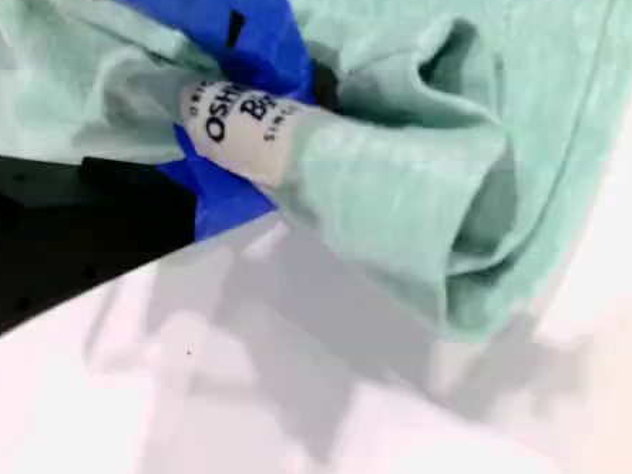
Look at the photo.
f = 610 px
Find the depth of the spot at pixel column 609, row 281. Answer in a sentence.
Its depth is about 9.3 cm.
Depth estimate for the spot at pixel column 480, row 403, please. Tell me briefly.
Maybe 10.5 cm.
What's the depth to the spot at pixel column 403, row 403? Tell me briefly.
About 11.3 cm.
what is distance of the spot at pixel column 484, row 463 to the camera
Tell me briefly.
10.4 cm from the camera.
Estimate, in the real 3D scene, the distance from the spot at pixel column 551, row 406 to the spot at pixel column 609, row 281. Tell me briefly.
Best guess: 2.4 cm.
